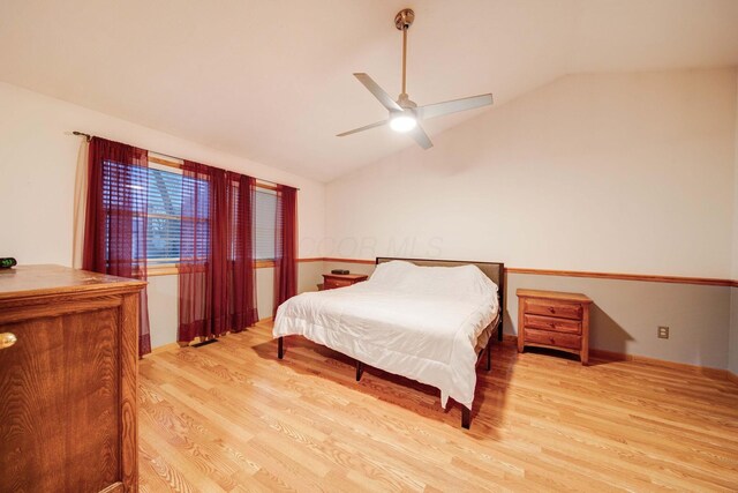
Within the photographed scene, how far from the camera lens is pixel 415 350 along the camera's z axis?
1976mm

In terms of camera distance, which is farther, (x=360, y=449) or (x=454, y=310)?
(x=454, y=310)

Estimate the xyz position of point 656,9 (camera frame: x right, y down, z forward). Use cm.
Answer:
(228, -188, 216)

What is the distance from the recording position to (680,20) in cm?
221

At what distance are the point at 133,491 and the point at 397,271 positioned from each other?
10.0 feet

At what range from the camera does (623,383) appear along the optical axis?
7.82 ft

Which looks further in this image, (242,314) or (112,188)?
(242,314)

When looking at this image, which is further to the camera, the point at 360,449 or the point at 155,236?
the point at 155,236

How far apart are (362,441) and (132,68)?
10.1 feet

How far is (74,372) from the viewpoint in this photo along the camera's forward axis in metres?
0.88

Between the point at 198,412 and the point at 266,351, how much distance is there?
106cm

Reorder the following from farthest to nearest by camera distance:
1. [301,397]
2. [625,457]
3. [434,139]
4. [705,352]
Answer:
[434,139]
[705,352]
[301,397]
[625,457]

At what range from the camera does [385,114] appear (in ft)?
10.3

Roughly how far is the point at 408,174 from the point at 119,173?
3.39m

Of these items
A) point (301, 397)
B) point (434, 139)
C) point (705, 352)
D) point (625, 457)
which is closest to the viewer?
point (625, 457)

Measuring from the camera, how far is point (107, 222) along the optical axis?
2402mm

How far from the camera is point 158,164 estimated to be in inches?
111

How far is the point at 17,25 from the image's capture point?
1637mm

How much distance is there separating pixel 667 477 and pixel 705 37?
3349 mm

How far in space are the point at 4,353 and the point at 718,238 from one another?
185 inches

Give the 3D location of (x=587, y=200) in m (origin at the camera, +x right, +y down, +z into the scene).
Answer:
(2.45, -0.52, 3.06)

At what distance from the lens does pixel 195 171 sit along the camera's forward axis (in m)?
3.04

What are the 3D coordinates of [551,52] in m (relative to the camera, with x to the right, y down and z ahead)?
(1.85, -1.96, 2.77)
